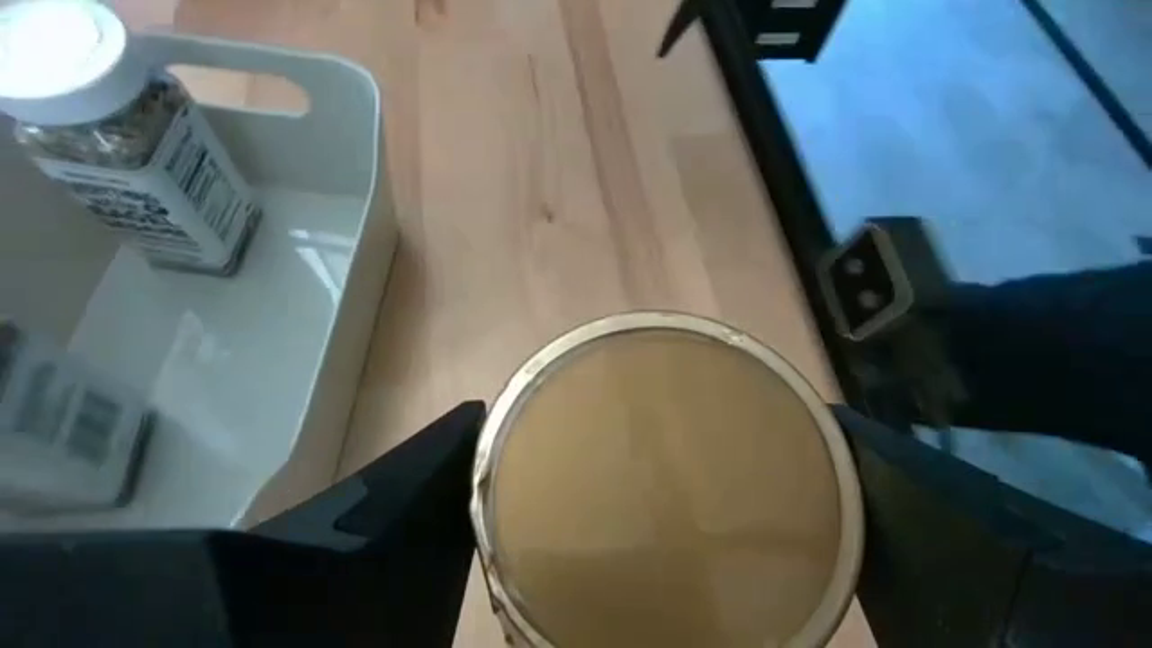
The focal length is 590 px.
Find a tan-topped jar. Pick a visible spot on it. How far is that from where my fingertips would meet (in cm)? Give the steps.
Where the fingertips would meet: pixel (635, 432), depth: about 11.0 cm
Tan-topped jar: pixel (670, 515), depth: about 8.6 cm
Ahead = object depth - fingertip depth = 8.6 - 11.0 = -2.4 cm
Right of the fingertips: about 0.3 cm
Down from the fingertips: about 0.8 cm
Straight-line distance = sqrt(ahead^2 + right^2 + down^2) = sqrt((-2.4)^2 + 0.3^2 + 0.8^2) = 2.5 cm
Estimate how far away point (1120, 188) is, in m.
1.437
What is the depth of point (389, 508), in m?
0.066
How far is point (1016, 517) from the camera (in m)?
0.064
